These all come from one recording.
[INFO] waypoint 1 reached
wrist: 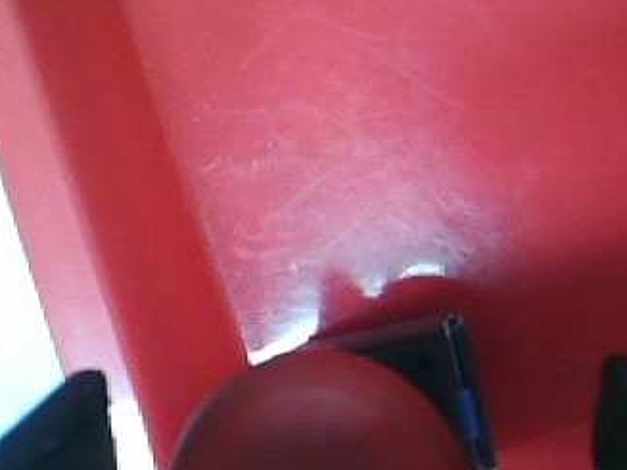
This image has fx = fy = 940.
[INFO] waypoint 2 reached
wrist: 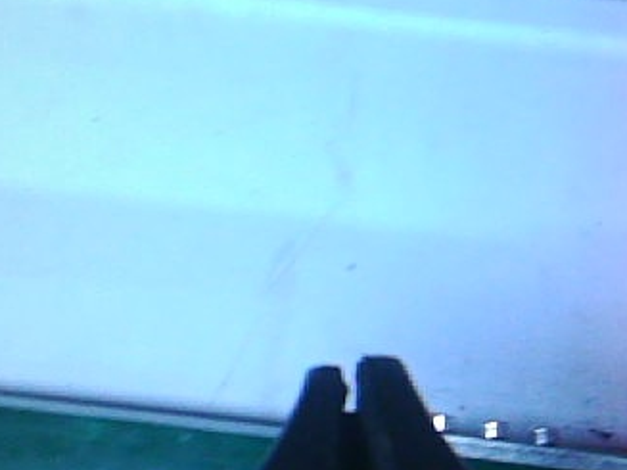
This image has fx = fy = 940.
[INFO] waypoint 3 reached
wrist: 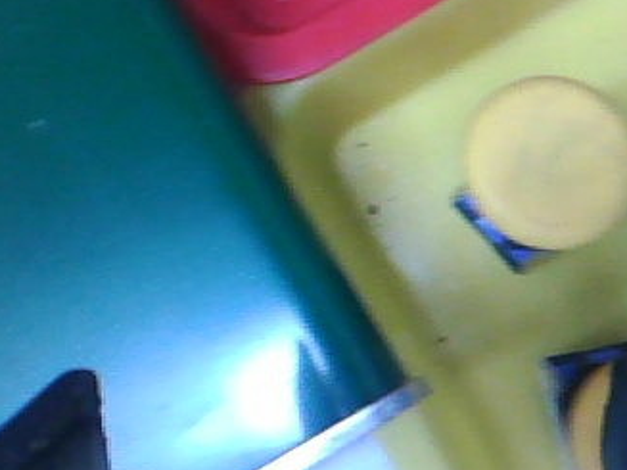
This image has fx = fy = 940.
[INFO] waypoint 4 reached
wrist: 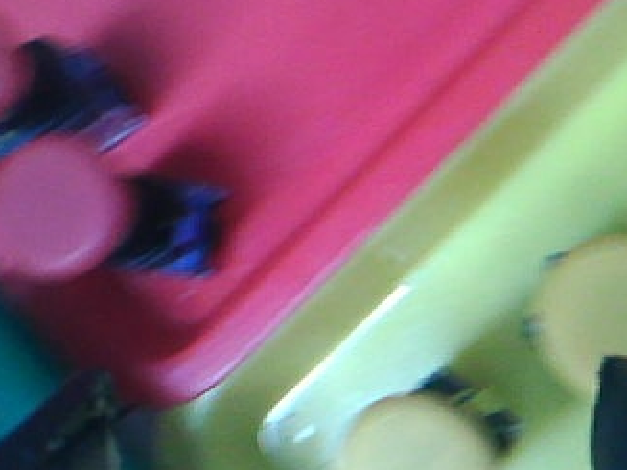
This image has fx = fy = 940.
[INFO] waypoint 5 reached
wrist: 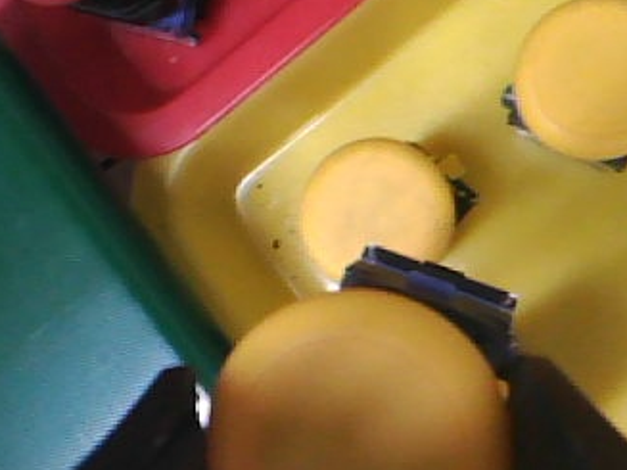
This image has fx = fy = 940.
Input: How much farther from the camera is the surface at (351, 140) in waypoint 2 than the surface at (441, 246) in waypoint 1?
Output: 6.0 inches.
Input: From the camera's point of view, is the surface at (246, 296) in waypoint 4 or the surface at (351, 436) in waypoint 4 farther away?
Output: The surface at (246, 296) in waypoint 4.
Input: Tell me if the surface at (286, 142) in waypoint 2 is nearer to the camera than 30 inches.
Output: Yes.
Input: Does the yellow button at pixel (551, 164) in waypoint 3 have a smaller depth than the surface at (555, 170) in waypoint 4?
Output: Yes.
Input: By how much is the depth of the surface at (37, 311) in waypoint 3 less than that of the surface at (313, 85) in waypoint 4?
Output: 3.4 inches.
